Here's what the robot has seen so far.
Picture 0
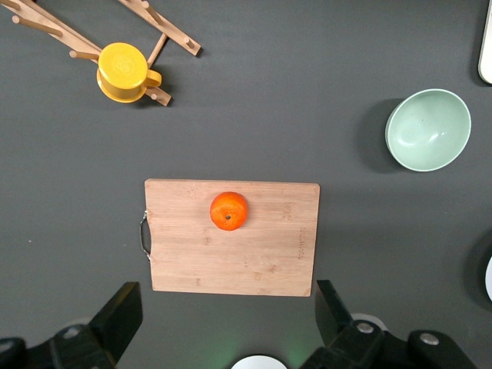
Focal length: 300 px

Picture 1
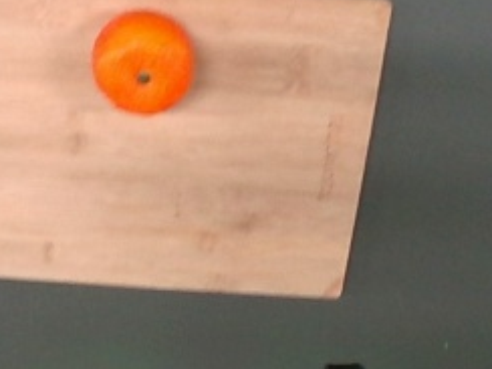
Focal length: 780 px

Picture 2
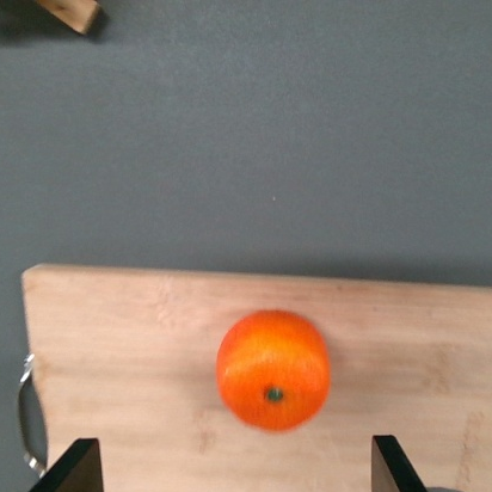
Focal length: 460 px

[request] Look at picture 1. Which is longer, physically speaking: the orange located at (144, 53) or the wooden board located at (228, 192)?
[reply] the wooden board
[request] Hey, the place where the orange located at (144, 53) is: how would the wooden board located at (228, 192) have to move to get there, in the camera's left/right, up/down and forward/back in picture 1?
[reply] 2.5 inches to the left, 3.8 inches up, 3.7 inches back
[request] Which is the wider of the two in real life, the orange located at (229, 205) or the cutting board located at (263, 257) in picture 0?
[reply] the cutting board
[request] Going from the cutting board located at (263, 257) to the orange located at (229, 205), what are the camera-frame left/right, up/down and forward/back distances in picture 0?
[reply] 2.5 inches to the left, 4.3 inches up, 3.1 inches back
